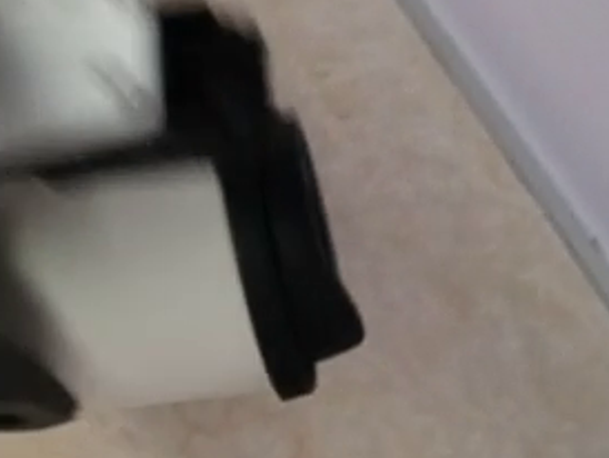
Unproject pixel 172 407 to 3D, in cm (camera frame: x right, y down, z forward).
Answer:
(-6.4, 8.7, 54.3)

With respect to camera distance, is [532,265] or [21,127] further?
[532,265]

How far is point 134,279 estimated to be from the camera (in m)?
0.284

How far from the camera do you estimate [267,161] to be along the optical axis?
0.943 ft

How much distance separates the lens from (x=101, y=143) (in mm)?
225

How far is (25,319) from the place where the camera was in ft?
0.959

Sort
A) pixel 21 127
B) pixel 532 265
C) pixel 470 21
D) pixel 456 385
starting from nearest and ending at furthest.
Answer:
1. pixel 21 127
2. pixel 456 385
3. pixel 532 265
4. pixel 470 21

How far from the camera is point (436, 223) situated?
669 mm

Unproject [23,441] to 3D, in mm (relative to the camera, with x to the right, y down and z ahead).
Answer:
(-129, 98, 508)

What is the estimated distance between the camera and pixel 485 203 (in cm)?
69.1

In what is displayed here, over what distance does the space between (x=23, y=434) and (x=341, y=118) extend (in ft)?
0.957

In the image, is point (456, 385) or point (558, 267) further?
point (558, 267)

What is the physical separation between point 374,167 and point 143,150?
0.460 meters

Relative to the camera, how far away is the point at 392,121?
0.710 meters

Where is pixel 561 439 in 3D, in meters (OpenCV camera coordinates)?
(0.139, 0.113, 0.603)

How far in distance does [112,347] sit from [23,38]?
97 mm

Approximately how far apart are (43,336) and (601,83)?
0.484m

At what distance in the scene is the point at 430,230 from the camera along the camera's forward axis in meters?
0.664

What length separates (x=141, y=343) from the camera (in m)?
0.291

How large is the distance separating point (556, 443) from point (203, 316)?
1.196 ft

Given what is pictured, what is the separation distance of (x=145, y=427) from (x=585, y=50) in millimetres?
362

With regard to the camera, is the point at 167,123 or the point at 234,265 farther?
the point at 234,265

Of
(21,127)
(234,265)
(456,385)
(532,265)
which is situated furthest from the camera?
(532,265)
